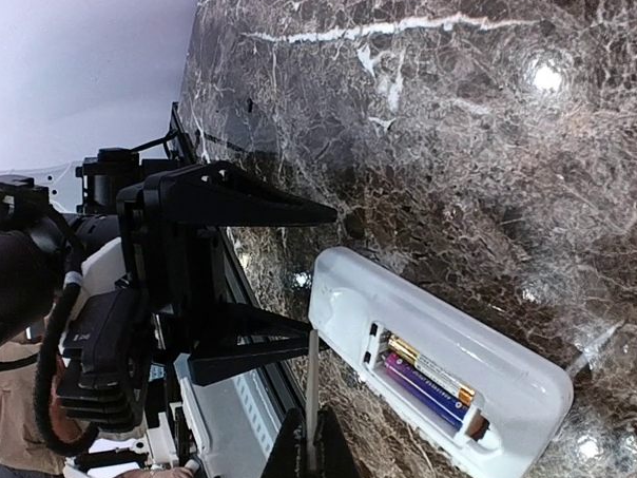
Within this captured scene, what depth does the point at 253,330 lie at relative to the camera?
0.677ft

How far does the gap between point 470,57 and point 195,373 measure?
192mm

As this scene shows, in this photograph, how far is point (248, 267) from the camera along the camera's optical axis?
11.92 inches

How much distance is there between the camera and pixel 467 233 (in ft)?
0.404

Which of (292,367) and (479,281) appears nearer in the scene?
(479,281)

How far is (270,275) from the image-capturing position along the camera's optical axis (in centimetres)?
26.5

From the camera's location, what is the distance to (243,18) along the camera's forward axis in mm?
296

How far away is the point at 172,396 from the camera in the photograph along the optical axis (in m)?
0.724

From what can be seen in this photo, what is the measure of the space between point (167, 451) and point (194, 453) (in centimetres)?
14.2

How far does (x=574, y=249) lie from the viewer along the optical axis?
0.089 meters

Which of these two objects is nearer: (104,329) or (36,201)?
(104,329)

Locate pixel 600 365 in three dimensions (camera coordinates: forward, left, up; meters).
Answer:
(0.080, -0.084, -0.037)

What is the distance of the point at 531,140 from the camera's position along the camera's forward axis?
0.099 m

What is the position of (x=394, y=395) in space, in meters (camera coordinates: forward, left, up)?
(0.132, -0.031, -0.062)

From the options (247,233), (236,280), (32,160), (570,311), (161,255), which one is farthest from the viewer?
(32,160)

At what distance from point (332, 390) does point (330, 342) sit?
2.13 inches

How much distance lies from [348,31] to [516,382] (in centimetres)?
17.7

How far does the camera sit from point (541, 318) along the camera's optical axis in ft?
0.323

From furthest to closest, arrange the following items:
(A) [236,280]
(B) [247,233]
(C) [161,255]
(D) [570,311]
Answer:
(A) [236,280] → (B) [247,233] → (C) [161,255] → (D) [570,311]

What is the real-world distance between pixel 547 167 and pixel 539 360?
0.192 ft

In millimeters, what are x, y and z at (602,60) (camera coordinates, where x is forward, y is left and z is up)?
(73, -82, 51)

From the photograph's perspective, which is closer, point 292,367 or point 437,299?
point 437,299

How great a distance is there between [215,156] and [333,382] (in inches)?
10.55
